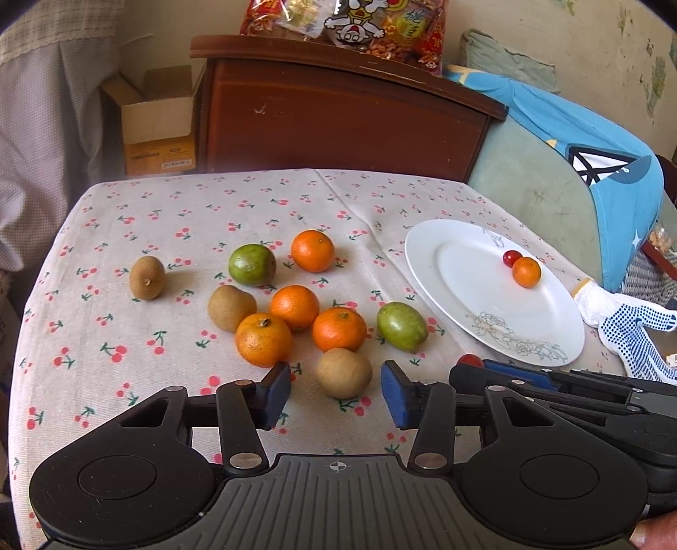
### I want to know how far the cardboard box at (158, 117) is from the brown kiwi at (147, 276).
0.379 m

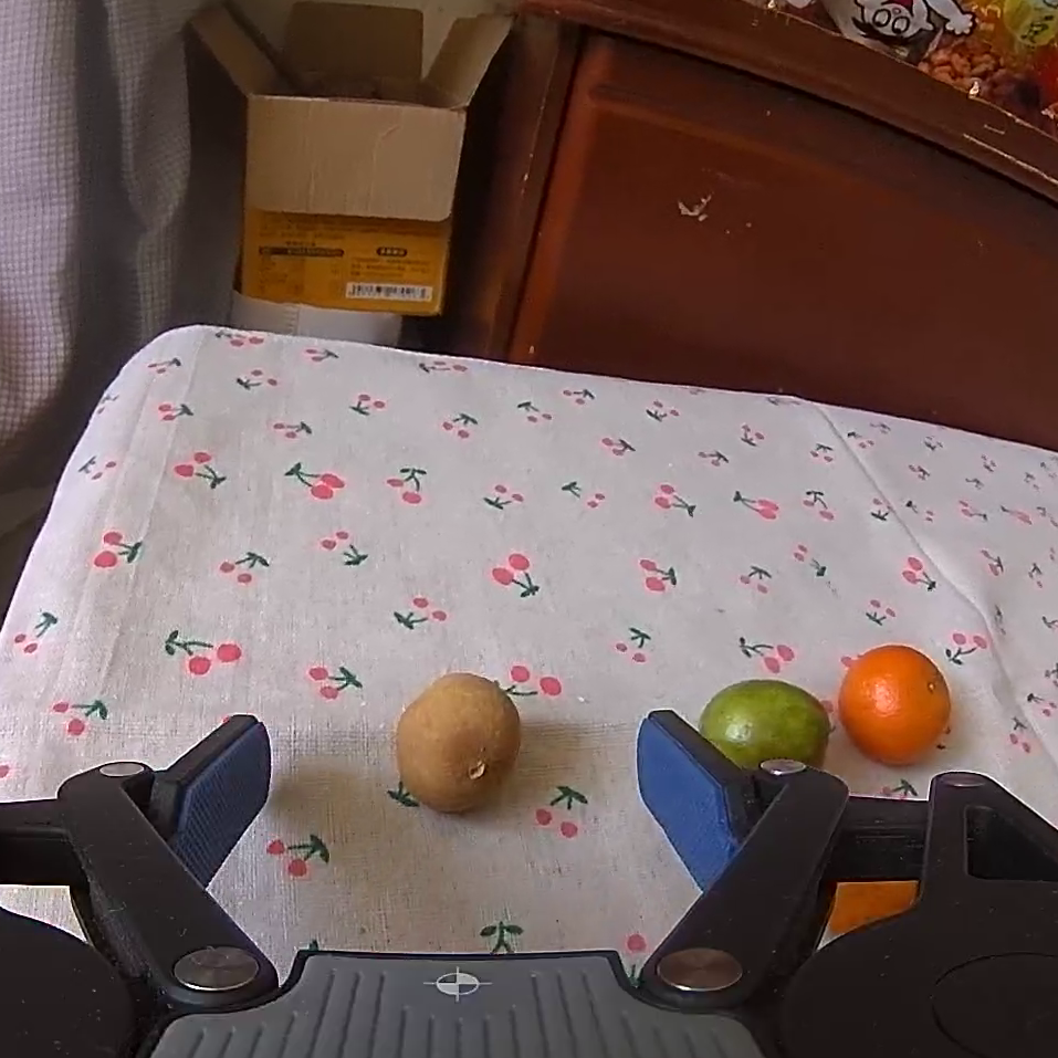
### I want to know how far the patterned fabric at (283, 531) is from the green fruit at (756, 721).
0.136 m

